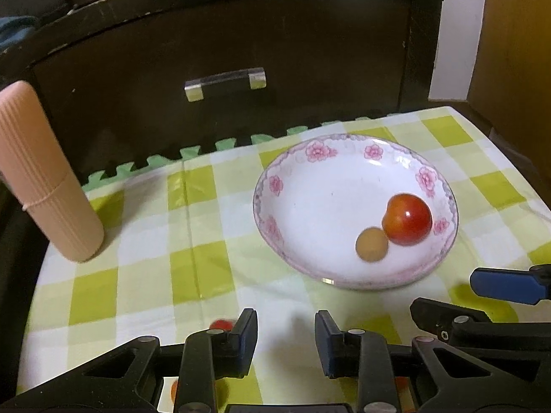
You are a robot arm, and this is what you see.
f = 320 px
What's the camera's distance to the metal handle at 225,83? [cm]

Close to 31.0 centimetres.

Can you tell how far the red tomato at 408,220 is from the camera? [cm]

It's roughly 24.2 centimetres from the lens.

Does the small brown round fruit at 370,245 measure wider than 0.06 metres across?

no

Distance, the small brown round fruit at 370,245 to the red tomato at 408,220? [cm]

Best guess: 3.7 centimetres.

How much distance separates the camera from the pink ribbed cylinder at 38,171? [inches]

About 7.5 inches.

